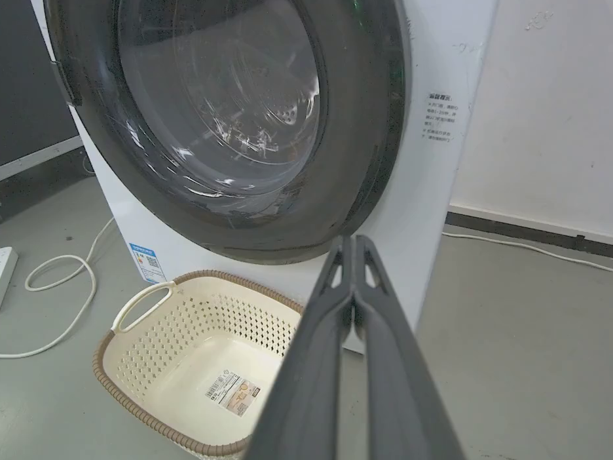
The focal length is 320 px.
depth at the spot at [549, 228] - 80.2 centimeters
dist the spot at [549, 228] to the spot at [482, 358] - 46.4 centimeters
the spot at [482, 358] observed depth - 59.3 centimeters
distance from camera to the spot at [4, 204] - 117.7 centimeters
greater camera distance (the spot at [280, 14], the spot at [512, 400]) - the spot at [512, 400]
farther object (the spot at [545, 136] | the spot at [275, 345]) - the spot at [545, 136]
line length the spot at [275, 345] to the spot at [512, 400] - 43.9 centimeters
